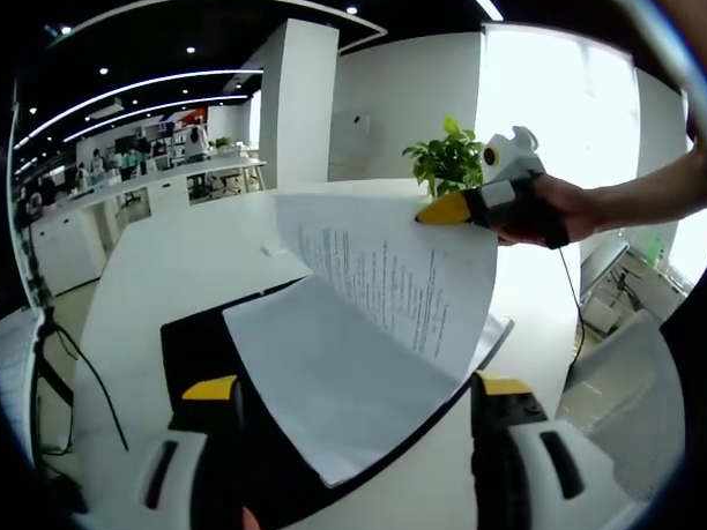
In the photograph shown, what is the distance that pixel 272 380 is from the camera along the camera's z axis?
0.802 ft

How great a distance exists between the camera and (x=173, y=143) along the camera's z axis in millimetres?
3287

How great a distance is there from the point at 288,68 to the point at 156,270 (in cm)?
272.3

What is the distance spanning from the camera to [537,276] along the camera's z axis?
0.500 meters

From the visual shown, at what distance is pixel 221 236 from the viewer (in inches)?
22.57

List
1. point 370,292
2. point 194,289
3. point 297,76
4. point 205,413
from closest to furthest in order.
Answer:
point 205,413 → point 370,292 → point 194,289 → point 297,76

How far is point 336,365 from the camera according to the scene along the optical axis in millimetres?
270

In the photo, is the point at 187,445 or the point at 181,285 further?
the point at 181,285

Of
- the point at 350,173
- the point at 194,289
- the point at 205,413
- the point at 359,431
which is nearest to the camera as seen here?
the point at 205,413

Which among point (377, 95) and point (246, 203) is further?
point (377, 95)

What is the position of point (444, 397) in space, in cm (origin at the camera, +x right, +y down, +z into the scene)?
(10.1, 14.9, 23.0)

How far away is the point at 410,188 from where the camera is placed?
123.4cm

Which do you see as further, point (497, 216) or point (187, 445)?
point (497, 216)

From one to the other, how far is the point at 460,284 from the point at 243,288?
1.128 ft

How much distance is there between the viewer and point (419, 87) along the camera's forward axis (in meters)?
2.267

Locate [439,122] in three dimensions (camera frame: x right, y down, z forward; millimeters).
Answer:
(959, -1595, 2275)

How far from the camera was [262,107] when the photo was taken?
244.5 centimetres

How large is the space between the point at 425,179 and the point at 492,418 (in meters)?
0.931

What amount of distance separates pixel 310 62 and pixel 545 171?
3.021m

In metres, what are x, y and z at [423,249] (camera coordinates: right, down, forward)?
(0.069, -0.015, 0.235)

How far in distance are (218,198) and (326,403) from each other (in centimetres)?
411.7

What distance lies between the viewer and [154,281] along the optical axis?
0.379m

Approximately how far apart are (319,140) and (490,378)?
3.149m
